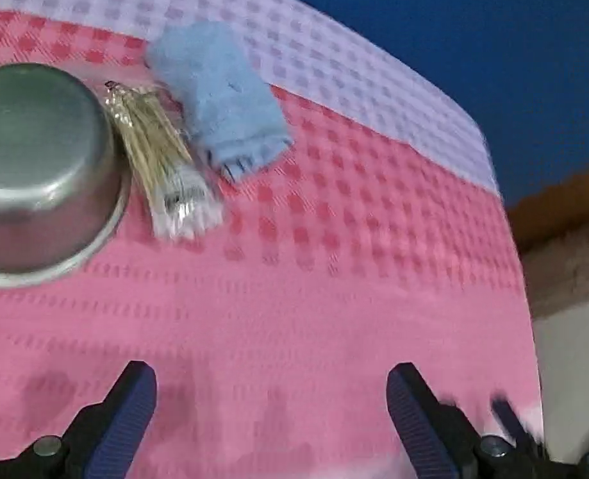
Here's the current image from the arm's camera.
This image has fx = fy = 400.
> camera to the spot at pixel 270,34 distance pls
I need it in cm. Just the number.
35.6
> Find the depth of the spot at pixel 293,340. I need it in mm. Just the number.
245
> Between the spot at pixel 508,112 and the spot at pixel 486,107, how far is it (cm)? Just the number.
5.0
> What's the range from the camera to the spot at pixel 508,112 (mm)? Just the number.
586
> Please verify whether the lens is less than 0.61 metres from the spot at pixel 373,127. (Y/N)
Y.
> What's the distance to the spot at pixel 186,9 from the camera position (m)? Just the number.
0.302
